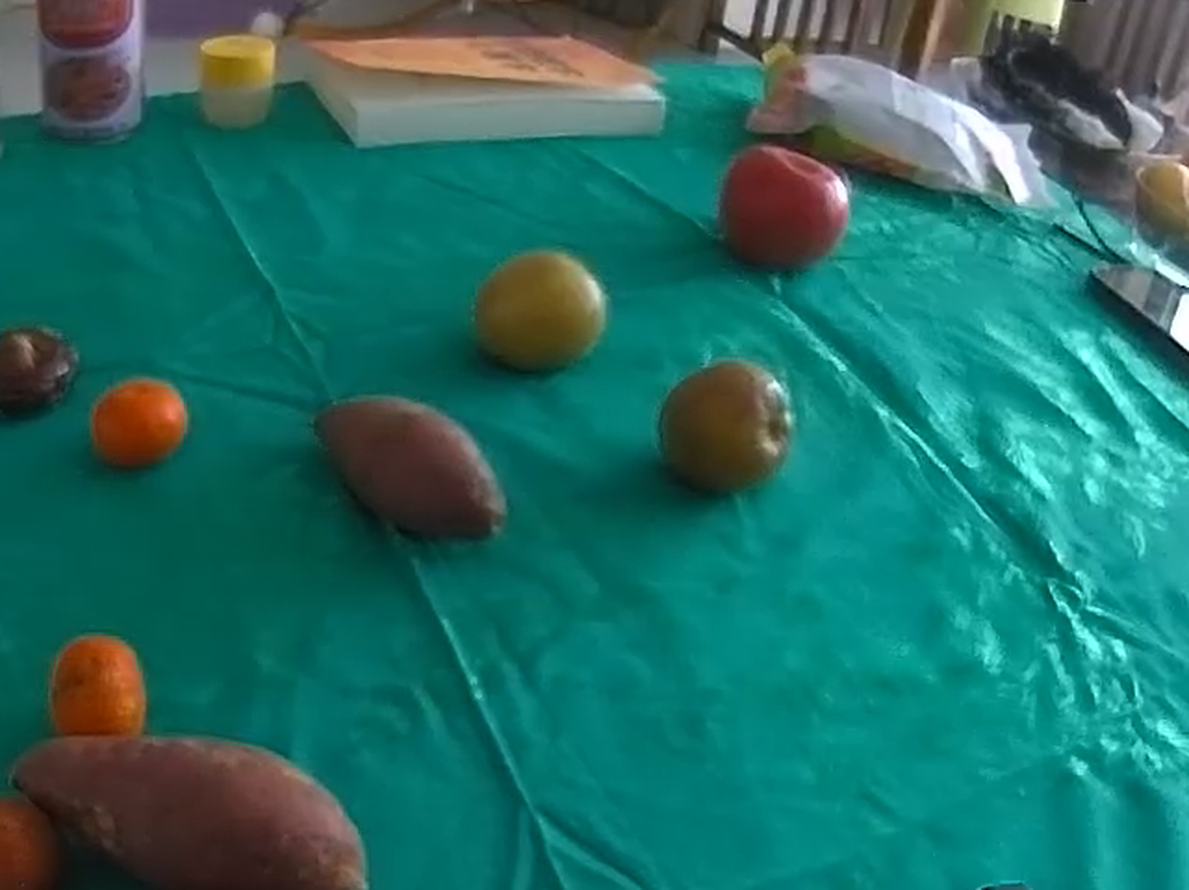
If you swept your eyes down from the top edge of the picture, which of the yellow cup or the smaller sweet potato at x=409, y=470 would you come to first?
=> the yellow cup
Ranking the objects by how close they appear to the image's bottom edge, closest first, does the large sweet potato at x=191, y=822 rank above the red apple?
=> yes
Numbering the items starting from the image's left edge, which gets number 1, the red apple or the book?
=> the book
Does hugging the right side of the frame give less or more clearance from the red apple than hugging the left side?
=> less
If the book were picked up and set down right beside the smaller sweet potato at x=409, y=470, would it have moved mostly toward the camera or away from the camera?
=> toward the camera
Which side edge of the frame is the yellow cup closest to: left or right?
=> left
